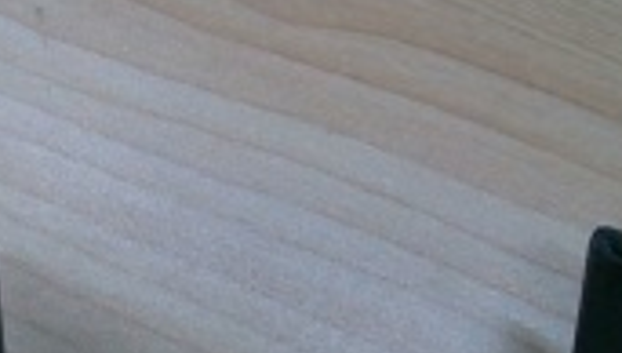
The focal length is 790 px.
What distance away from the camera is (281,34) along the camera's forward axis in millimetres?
139

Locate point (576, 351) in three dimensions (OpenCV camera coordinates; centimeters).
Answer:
(3.4, 2.3, 10.7)

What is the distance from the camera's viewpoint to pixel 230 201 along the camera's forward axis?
120 mm

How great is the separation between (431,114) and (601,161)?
0.090 ft

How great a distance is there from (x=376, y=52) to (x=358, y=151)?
0.021m

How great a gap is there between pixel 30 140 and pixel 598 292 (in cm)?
8.5

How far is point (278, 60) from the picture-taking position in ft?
0.446

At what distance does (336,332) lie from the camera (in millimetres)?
111

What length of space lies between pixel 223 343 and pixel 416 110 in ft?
0.166

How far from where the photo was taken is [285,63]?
0.135 meters

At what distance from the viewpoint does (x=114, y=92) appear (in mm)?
129

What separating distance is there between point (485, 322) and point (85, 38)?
80 mm

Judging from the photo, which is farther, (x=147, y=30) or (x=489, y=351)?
(x=147, y=30)

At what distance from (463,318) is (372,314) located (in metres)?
0.013

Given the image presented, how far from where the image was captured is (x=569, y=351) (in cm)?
11.3

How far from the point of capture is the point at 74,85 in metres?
0.129

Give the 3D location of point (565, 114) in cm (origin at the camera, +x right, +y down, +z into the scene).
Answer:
(4.1, -1.0, 13.4)

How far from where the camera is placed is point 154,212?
118 millimetres

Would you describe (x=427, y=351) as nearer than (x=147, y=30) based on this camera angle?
Yes

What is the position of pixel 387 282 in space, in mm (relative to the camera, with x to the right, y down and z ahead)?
(11, 15, 116)
